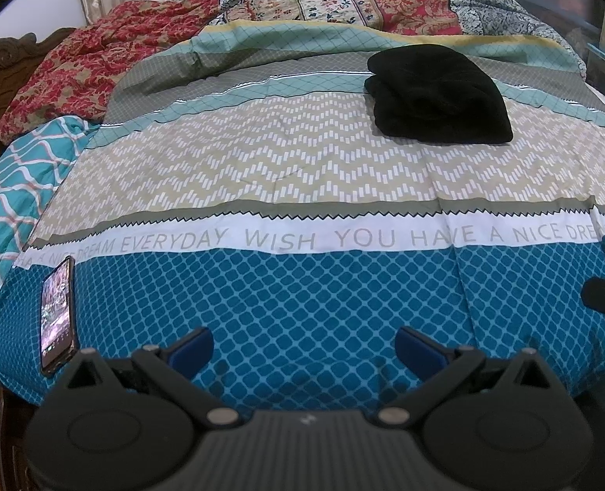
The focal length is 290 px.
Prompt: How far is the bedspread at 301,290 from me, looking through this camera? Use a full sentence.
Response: The range from the camera to the bedspread at 301,290 is 230 millimeters.

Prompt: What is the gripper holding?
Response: Nothing, it's empty.

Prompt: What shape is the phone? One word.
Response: Rectangular

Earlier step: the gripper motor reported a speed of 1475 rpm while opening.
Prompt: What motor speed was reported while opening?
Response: The gripper motor reported a speed of 1475 rpm.

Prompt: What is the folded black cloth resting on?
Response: The folded black cloth is on top of the patterned bedspread.

